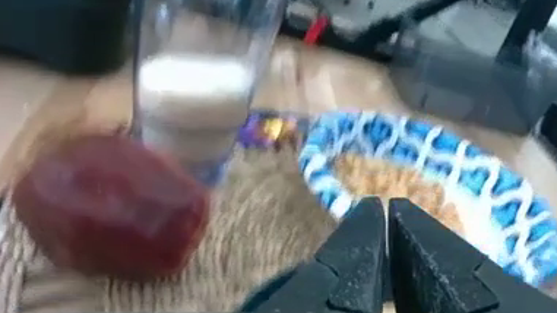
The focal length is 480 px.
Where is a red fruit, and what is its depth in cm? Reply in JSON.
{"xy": [110, 204], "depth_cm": 19.1}
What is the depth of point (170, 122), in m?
0.239
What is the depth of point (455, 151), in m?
0.381
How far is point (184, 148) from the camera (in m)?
0.250
